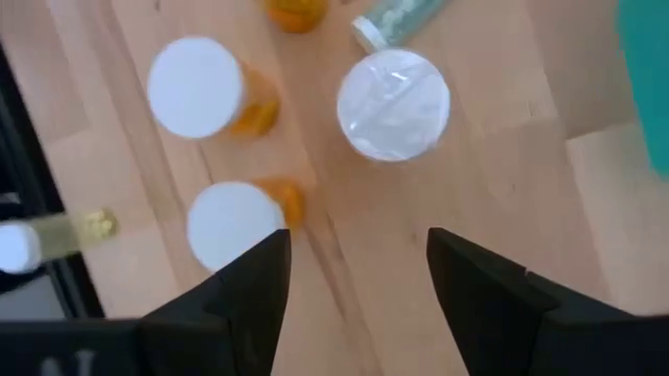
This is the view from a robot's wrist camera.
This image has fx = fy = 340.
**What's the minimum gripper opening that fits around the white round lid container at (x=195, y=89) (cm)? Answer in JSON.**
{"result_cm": 4.5}

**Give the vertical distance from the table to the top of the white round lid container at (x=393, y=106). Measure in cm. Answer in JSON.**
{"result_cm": 6.7}

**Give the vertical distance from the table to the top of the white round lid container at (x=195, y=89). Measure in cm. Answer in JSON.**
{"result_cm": 6.8}

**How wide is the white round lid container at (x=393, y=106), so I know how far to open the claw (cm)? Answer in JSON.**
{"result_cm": 4.5}

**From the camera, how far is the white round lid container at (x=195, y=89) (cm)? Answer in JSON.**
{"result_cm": 15.0}

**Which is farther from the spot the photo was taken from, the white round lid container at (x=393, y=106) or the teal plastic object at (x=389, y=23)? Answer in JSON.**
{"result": "teal plastic object"}

